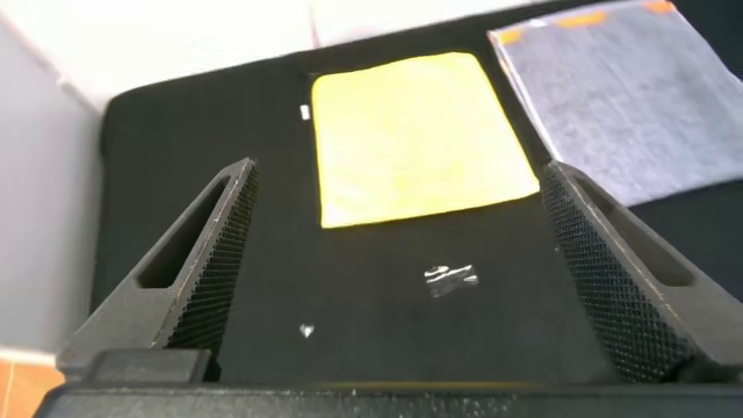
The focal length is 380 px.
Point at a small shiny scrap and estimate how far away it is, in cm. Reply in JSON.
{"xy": [448, 276], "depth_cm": 44.9}
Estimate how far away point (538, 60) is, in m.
0.597
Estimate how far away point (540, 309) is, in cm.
42.3
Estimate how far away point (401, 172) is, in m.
0.525
